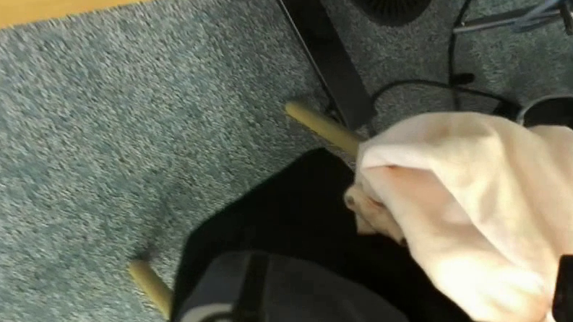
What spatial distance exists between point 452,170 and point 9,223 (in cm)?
81.1

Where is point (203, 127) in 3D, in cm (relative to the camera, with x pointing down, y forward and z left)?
(-5.7, 93.5, 14.3)

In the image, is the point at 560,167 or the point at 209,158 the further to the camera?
the point at 209,158

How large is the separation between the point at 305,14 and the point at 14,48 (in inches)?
17.92

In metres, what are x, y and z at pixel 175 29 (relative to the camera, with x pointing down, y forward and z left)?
(-0.214, 0.895, 0.179)

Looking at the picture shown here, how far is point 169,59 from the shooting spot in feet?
2.946

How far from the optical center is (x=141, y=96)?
35.11 inches

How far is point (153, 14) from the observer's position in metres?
0.879

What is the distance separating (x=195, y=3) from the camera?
0.899m

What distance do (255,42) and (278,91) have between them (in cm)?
9.3

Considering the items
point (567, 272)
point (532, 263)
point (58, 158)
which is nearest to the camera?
point (567, 272)

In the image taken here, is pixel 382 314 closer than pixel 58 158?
Yes

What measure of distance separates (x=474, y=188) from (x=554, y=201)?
0.034 meters

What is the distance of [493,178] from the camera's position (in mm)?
233

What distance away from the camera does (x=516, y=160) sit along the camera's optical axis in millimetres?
241

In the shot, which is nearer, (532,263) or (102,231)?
(532,263)

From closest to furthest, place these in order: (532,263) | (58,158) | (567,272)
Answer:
(567,272) < (532,263) < (58,158)

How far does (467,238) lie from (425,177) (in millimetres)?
40

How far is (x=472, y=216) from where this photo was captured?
0.228m

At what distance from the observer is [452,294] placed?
235mm

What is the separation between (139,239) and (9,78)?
320 millimetres

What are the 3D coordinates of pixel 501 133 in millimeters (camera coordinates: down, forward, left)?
(-13, 252, -104)

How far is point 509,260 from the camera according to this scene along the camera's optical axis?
0.723ft
